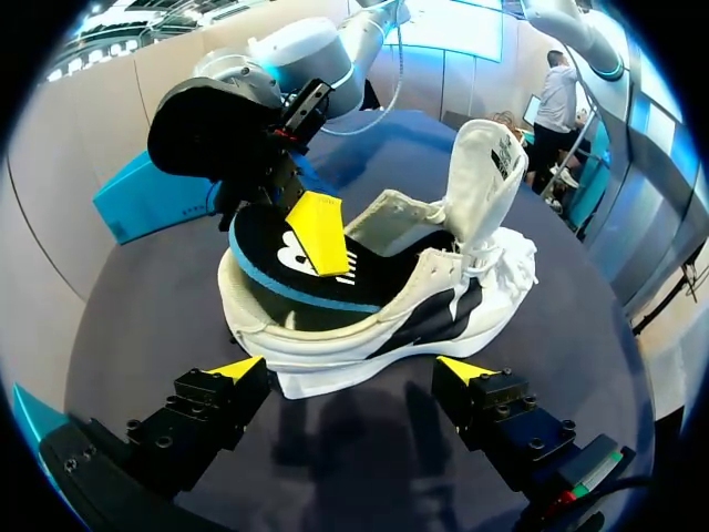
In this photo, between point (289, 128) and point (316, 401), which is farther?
point (316, 401)

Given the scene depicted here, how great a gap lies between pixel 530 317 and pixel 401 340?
18.1 centimetres

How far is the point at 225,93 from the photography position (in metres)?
0.093

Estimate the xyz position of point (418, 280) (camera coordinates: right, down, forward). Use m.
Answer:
(0.033, 0.005, 0.115)

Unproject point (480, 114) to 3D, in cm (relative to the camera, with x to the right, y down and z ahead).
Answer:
(121.9, -149.0, 161.1)

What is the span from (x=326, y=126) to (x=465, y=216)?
2.242 feet

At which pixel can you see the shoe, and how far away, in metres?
(377, 321), 0.119 metres

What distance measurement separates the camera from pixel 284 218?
114 mm

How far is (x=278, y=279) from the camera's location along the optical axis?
8.7 centimetres

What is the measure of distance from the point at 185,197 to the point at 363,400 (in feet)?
1.343

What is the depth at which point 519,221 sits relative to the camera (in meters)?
0.307

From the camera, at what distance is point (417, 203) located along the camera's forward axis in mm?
144

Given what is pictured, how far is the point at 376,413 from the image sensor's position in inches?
6.30

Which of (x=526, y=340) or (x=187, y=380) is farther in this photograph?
(x=526, y=340)

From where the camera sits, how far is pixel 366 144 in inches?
20.20

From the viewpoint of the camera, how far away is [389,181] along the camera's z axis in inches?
15.14

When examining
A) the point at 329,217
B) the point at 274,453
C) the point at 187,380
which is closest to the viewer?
the point at 187,380

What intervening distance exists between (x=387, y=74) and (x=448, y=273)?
209.2cm
